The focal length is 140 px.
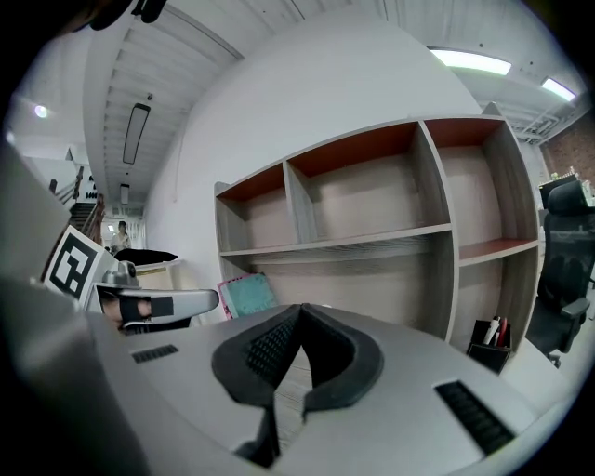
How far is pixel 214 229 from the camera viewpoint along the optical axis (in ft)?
2.248

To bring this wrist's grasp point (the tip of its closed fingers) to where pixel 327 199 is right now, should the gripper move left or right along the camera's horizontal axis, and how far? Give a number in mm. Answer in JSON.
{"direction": "right", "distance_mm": 86}

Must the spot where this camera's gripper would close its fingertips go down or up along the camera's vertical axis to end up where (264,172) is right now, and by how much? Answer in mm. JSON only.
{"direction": "up", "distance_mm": 228}

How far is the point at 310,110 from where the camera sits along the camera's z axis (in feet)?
1.351

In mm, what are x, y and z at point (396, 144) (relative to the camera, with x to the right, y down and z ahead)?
(227, -222, 260)

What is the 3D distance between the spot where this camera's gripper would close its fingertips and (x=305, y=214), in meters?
0.282

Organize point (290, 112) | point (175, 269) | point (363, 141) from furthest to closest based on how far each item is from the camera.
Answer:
point (175, 269), point (290, 112), point (363, 141)

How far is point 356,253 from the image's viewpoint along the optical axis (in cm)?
35.6

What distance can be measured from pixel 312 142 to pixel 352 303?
1.713 ft

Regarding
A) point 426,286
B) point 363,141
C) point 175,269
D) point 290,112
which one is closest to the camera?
point 363,141

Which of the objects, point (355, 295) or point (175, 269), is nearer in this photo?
point (355, 295)

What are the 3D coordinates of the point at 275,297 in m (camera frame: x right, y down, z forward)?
(-0.096, 0.226, 0.504)

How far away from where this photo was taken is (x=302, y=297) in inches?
17.80

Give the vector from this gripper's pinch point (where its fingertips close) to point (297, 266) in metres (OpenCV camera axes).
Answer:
(-0.003, 0.042, 0.347)

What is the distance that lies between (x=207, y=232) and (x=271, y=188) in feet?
1.718

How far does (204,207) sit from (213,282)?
0.443m

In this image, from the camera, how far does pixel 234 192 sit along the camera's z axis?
1.478ft

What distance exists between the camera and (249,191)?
46.3 cm

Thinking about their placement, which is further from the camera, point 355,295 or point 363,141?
point 355,295

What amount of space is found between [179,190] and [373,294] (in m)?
1.550

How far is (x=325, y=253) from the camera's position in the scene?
0.394 m

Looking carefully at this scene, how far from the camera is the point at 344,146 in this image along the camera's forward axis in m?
0.275

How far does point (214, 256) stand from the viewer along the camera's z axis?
69.4cm

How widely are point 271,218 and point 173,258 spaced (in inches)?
25.21

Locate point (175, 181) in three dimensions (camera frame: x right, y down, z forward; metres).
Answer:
(-1.272, -0.565, 1.082)

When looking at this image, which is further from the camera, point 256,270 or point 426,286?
point 256,270

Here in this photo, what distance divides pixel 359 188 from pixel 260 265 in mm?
435
